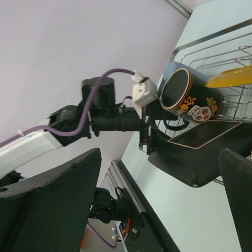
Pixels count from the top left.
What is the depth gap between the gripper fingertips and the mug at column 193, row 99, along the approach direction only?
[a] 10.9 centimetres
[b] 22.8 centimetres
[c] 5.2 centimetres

[b] 22.8 centimetres

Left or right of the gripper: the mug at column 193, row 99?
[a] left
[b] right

[b] right

